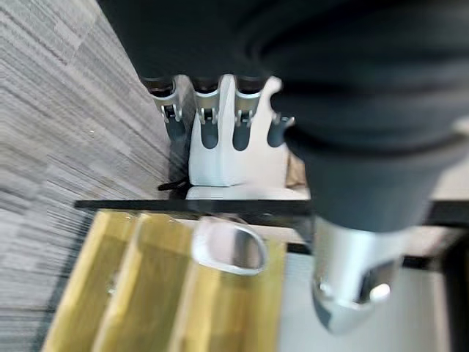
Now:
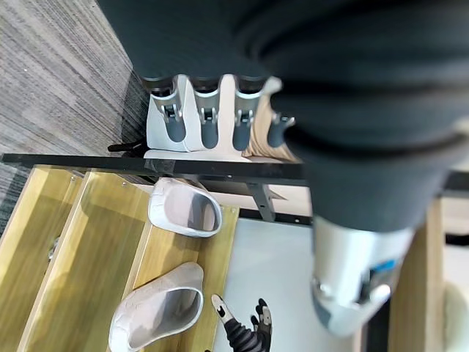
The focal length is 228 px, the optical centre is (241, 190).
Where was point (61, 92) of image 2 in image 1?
[119, 145]
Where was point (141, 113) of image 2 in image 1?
[184, 154]
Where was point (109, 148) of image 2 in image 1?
[158, 188]
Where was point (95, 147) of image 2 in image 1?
[147, 188]
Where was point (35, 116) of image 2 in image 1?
[99, 168]
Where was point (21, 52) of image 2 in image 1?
[89, 118]
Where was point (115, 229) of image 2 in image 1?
[165, 264]
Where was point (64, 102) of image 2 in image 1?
[121, 153]
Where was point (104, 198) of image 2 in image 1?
[155, 236]
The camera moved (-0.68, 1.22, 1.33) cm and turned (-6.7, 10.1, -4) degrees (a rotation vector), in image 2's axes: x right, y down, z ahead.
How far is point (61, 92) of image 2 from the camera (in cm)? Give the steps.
Match in image 1: (119, 145)
Lens distortion: small
Without the rotation = (119, 145) rotated by (6.7, -10.1, 4) degrees = (61, 97)
Parallax in y = 97 - 92 = 5 px, too small to triangulate
Depth by eye ≈ 63.3 cm
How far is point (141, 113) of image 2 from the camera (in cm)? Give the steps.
Match in image 1: (184, 154)
Lens distortion: small
Without the rotation = (184, 154) rotated by (6.7, -10.1, 4) degrees = (140, 117)
Parallax in y = 117 - 113 = 4 px, too small to triangulate
Depth by eye ≈ 90.4 cm
